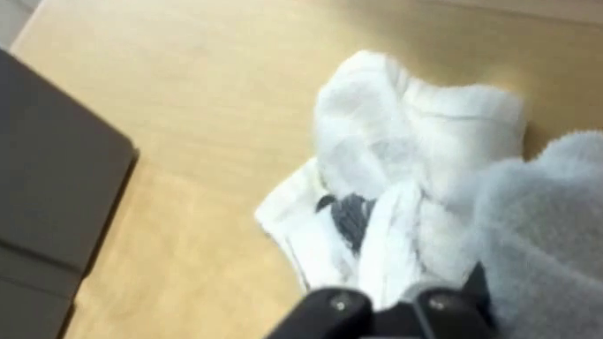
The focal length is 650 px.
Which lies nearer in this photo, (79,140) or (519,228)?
(519,228)

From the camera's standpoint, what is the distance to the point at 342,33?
0.390 m

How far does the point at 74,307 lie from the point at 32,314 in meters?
0.028

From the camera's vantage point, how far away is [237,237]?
370 millimetres

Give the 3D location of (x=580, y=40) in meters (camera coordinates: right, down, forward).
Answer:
(0.139, -0.065, 0.309)

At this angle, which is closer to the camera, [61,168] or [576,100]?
[576,100]

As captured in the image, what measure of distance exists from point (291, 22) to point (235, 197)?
0.117m

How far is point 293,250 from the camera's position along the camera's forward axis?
0.342 metres

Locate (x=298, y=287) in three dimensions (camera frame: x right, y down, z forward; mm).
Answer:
(-1, 61, 334)

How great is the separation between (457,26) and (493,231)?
244 millimetres

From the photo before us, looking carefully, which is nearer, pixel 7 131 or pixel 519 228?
pixel 519 228

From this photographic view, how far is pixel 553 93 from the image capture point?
1.001ft

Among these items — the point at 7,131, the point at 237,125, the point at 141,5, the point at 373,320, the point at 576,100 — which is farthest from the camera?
the point at 141,5

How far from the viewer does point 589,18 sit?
31.1 cm

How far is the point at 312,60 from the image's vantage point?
1.291 ft

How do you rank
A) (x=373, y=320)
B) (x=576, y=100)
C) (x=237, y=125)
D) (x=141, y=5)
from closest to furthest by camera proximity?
(x=373, y=320) < (x=576, y=100) < (x=237, y=125) < (x=141, y=5)

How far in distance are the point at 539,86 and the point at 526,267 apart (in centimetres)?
21.0

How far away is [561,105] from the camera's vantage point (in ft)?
0.984

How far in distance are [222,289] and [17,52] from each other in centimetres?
30.3

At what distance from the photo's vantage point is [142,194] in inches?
16.59

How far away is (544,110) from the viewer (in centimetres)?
30.3

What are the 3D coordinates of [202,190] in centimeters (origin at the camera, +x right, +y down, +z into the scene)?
(-5.7, 1.3, 39.8)

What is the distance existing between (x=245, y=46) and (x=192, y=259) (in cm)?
14.0
